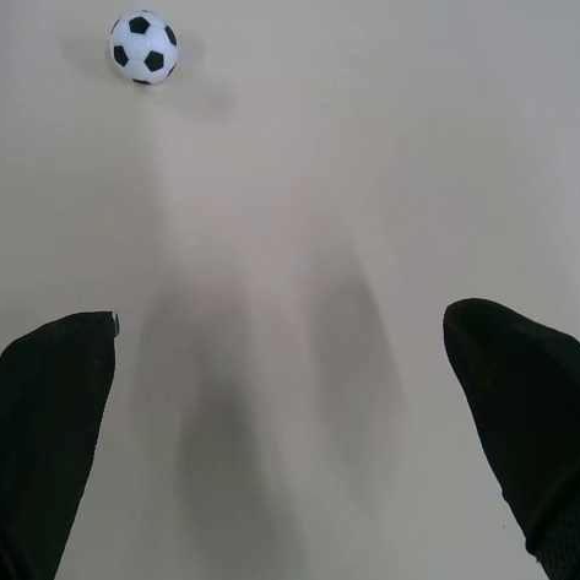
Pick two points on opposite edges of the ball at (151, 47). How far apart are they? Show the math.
Real size ≈ 2.2 cm
Endpoints: (108, 47), (178, 47)
Apparent size = 178 - 108 = 70 px
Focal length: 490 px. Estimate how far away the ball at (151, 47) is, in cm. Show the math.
Depth = focal length × real size / apparent size = 490 × 2.2 / 70 = 15.4 cm
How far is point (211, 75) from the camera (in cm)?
17.3
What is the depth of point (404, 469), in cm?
12.0
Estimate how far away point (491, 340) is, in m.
0.082
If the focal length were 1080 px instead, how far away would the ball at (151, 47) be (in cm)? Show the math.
Depth = focal length × real size / apparent size = 1080 × 2.2 / 70 = 33.9 cm
